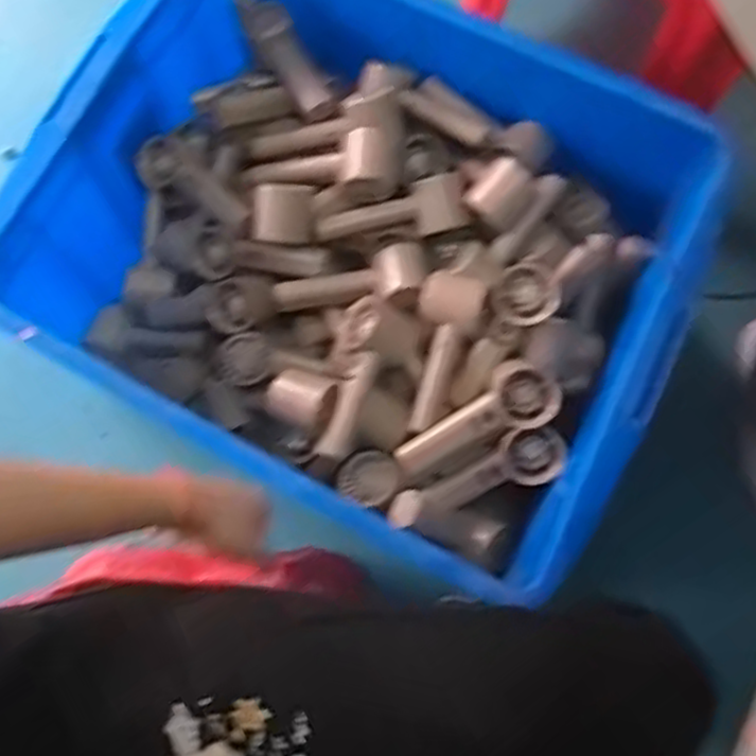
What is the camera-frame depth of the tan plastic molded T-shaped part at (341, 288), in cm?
84.6
